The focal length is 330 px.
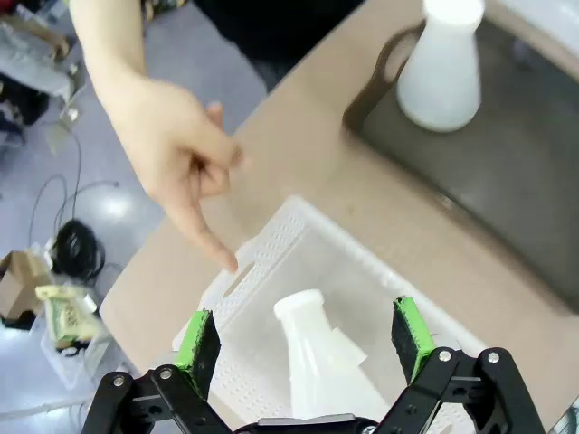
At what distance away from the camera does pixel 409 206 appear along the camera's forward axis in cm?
35.1

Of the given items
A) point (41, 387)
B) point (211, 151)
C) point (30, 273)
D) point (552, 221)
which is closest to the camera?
point (211, 151)

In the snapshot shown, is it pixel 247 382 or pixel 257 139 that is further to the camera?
pixel 257 139

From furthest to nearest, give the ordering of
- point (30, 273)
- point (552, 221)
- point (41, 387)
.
point (41, 387) > point (30, 273) > point (552, 221)

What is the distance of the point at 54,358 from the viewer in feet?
4.43

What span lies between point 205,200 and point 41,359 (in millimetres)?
2100

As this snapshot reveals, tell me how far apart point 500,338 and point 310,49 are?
54.8 cm

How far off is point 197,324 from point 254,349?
261 mm

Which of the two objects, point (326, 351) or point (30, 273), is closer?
point (326, 351)

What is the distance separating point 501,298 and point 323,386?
218mm

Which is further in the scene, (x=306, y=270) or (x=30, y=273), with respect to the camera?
(x=30, y=273)

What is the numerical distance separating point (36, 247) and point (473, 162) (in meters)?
2.02

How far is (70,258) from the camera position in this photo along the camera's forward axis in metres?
1.54

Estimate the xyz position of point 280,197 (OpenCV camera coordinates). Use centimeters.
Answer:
(-1.1, -2.8, 39.1)

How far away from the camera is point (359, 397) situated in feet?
0.92

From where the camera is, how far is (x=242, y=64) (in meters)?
1.50

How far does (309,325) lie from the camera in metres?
0.31

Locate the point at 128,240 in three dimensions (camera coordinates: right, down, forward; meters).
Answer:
(-0.786, 0.097, 1.479)

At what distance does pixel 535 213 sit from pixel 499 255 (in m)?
0.07

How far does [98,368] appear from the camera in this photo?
1.34 meters

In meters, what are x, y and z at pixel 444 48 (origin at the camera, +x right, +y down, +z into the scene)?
(0.137, -0.152, 0.238)

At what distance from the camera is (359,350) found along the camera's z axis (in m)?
0.34

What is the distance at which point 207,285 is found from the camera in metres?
0.39
